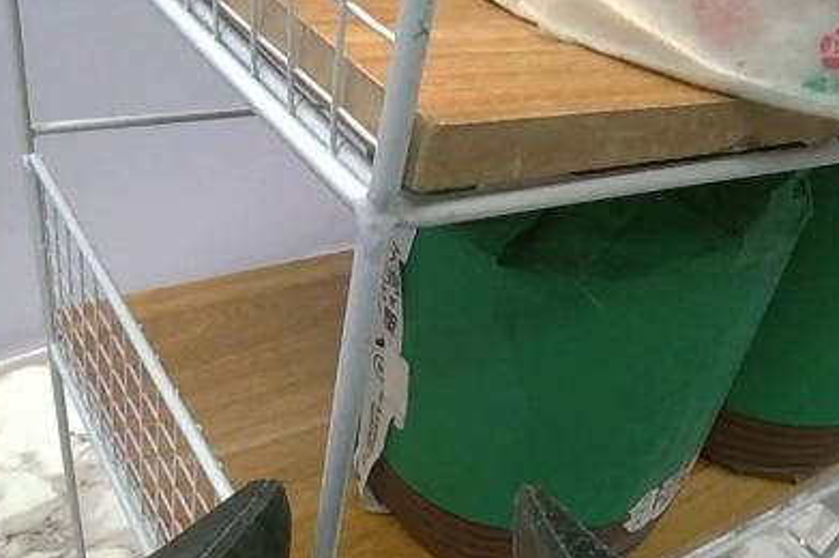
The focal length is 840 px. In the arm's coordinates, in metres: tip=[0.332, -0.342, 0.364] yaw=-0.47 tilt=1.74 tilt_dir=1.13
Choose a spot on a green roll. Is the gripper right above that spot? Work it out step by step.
Green roll: pixel (576, 340)
Going straight down, the gripper lands at: (390, 508)
Error right in the picture ≈ 0.041 m
Error up in the picture ≈ 0.056 m
Picture right, in the arm's axes = (cos(yaw), sin(yaw)) = (cos(-0.47), sin(-0.47)) = (0.892, -0.453)
Picture up, in the arm's axes = (-sin(yaw), cos(yaw)) = (0.453, 0.892)
Move = error right × picture right + error up × picture up = 0.041 × (0.892, -0.453) + 0.056 × (0.453, 0.892) = (0.062, 0.031) m
Goal = tip + move = (0.332, -0.342) + (0.062, 0.031) = (0.394, -0.311) m
Distance to move = √(0.062² + 0.031²) = 0.069 m
Lined up (within 0.02 m)? 0.069 ≥ 0.02, so no
